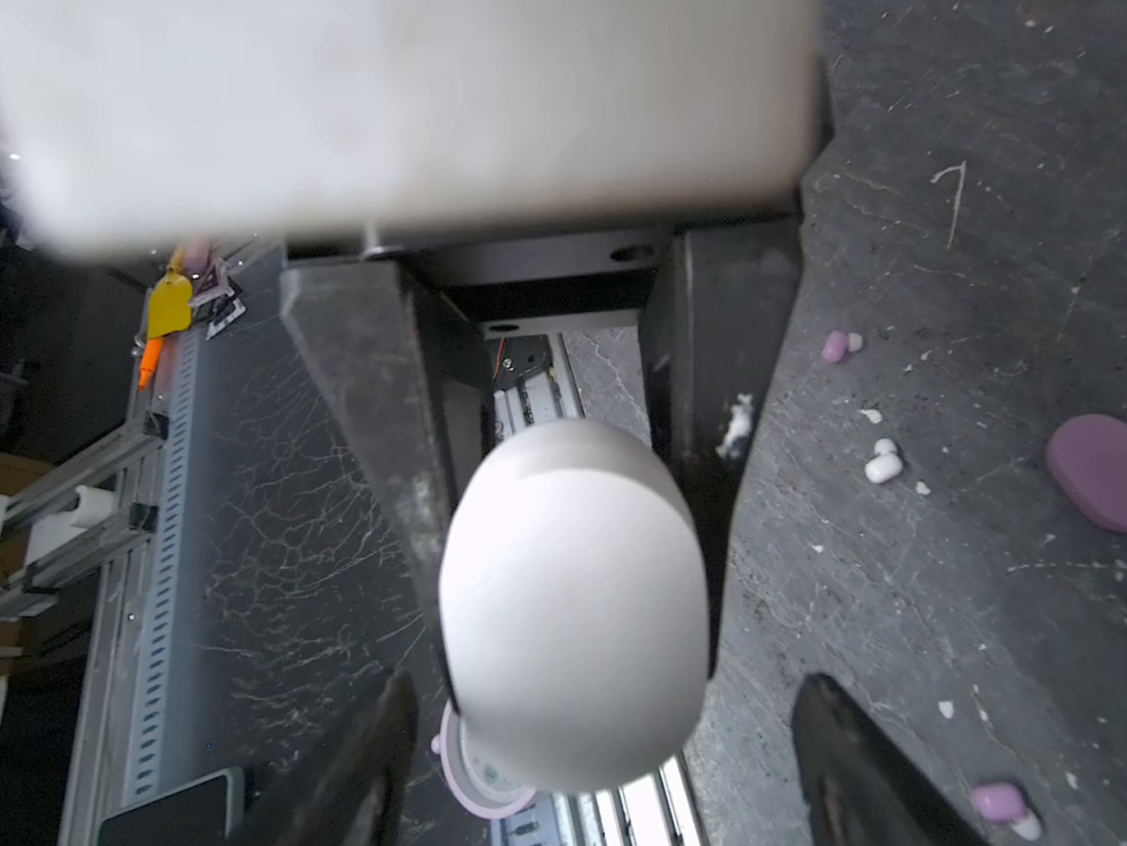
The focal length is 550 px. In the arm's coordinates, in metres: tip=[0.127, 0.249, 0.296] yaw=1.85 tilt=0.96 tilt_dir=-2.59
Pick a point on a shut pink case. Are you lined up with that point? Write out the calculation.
Shut pink case: at (1114, 471)
Spot straight below the gripper: (600, 696)
Error right in the image ≈ 0.192 m
Error up in the image ≈ 0.088 m
Image right, in the arm's axes = (cos(yaw), sin(yaw)) = (cos(1.85), sin(1.85)) = (-0.276, 0.961)
Image up, in the arm's axes = (-sin(yaw), cos(yaw)) = (-0.961, -0.276)
Move = error right × image right + error up × image up = 0.192 × (-0.276, 0.961) + 0.088 × (-0.961, -0.276) = (-0.138, 0.160) m
Goal = tip + move = (0.127, 0.249) + (-0.138, 0.160) = (-0.011, 0.409) m
Length of the move = √((-0.138)² + 0.160²) = 0.211 m
Lined up (within 0.02 m)? 0.211 ≥ 0.02, so no
